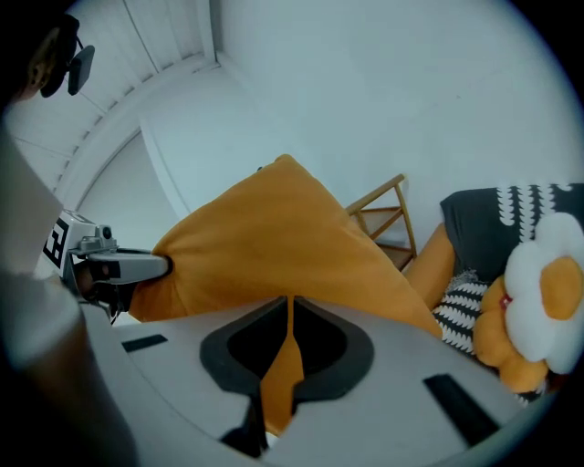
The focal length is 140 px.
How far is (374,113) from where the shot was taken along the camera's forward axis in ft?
1.25

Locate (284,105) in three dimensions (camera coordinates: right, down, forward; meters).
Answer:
(-0.062, -0.852, 0.745)

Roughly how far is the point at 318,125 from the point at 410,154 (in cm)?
51.2

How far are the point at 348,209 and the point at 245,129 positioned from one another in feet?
3.54

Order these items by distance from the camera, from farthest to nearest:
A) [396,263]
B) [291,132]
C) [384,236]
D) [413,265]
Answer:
[291,132], [384,236], [396,263], [413,265]

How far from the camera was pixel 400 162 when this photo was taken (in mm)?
428

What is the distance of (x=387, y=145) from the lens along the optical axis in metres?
0.43

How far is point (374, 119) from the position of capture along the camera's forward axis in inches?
15.61

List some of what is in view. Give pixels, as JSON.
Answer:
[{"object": "pillow", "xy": [274, 238]}]

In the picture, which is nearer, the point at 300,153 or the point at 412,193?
the point at 412,193

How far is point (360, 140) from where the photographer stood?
518 mm

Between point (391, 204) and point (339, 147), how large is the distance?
0.40 meters

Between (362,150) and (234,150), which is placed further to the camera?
(234,150)

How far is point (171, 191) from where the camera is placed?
0.83m

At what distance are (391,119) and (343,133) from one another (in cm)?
25.6

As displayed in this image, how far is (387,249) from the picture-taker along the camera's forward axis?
629mm

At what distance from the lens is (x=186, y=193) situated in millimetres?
863

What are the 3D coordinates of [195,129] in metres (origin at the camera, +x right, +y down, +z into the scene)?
(-0.798, -0.824, 0.836)
